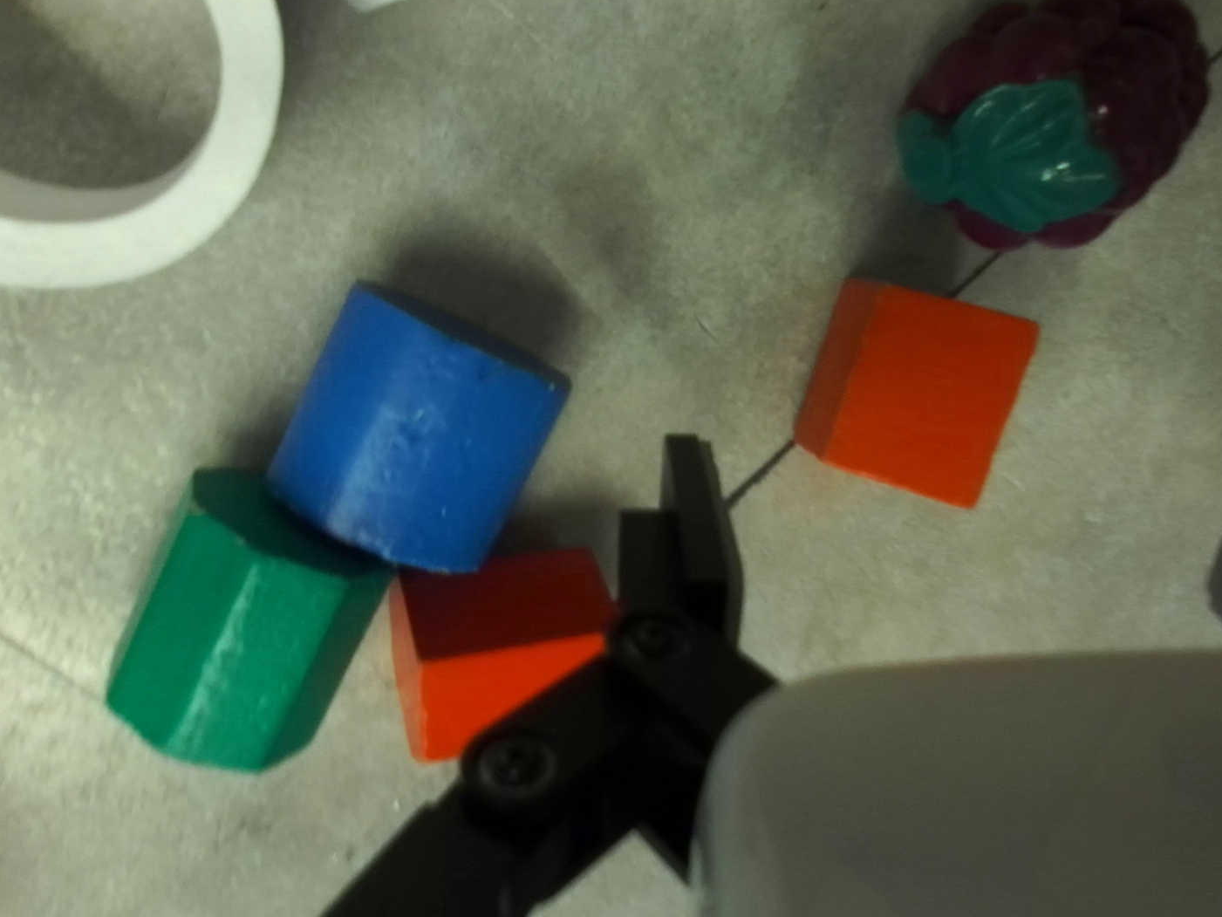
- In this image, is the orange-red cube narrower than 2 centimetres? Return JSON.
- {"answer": false}
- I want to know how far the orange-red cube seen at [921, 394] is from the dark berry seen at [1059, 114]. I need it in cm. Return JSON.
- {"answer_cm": 5.5}
